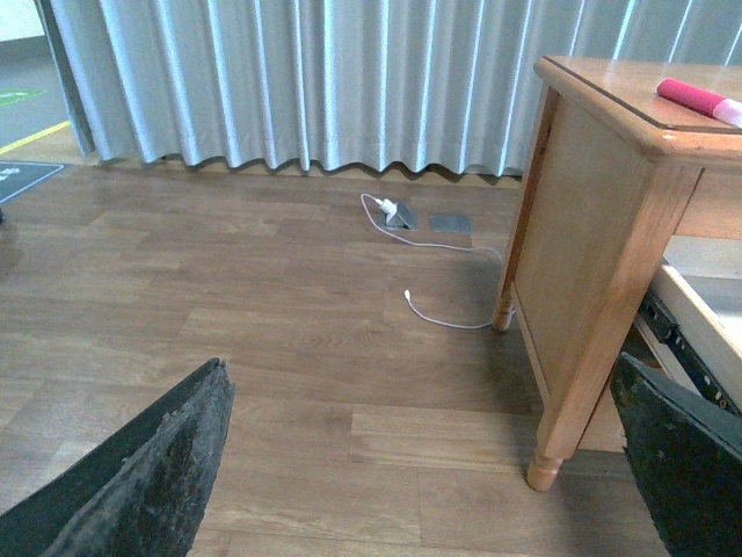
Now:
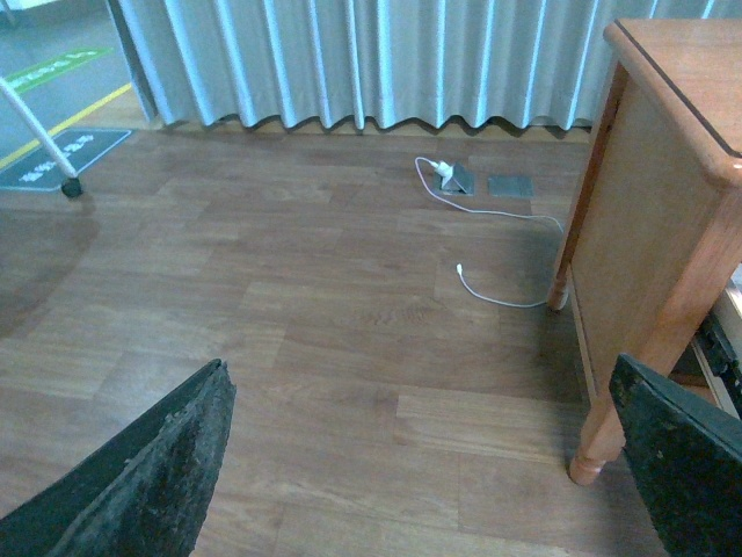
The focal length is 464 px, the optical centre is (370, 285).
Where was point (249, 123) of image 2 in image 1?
[192, 162]
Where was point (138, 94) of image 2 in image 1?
[74, 129]
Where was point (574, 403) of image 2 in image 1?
[525, 414]
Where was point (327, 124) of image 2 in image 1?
[272, 165]
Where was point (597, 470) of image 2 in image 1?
[554, 472]
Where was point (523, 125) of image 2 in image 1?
[459, 171]
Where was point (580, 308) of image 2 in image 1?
[526, 318]
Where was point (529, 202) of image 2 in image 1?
[469, 237]
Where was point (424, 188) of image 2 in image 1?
[371, 223]
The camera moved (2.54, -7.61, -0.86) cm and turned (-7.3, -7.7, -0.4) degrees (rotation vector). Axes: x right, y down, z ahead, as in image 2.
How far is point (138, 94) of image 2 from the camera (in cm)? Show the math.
Same point in image 1: (74, 129)
Lens distortion: small
Without the rotation = (74, 129) rotated by (7.3, 7.7, 0.4) degrees = (144, 72)
Disparity in y = 72 − 94 = -22 px
Pixels from centre = 72 − 285 = -213 px
Depth = (focal length × move down − pixels from centre × move ahead) / disparity = (464 × (-7.61) − (-213) × (-0.86)) / (-22) = (-3531.04 − 183.18) / (-22) = -3714.22 / (-22) = 168.8 cm
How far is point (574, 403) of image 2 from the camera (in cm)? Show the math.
Same point in image 1: (525, 414)
Lens distortion: small
Without the rotation = (525, 414) rotated by (7.3, 7.7, 0.4) degrees = (592, 359)
Disparity in y = 359 − 403 = -44 px
Pixels from centre = 359 − 285 = 74 px
Depth = (focal length × move down − pixels from centre × move ahead) / disparity = (464 × (-7.61) − 74 × (-0.86)) / (-44) = (-3531.04 − (-63.64)) / (-44) = -3467.4 / (-44) = 78.8 cm
